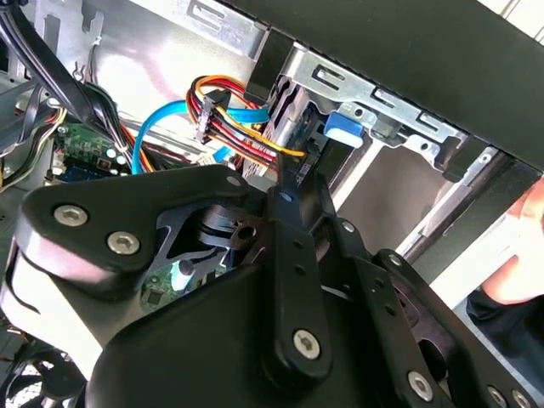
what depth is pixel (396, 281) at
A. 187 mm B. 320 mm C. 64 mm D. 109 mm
D.
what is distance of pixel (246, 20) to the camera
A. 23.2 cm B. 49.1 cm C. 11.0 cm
C.
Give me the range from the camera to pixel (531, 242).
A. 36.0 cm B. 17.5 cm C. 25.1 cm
A.
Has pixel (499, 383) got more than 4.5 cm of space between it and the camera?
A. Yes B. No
A.
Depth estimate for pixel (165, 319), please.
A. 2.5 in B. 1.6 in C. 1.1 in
A.
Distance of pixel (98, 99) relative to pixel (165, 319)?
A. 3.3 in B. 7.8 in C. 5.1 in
B.
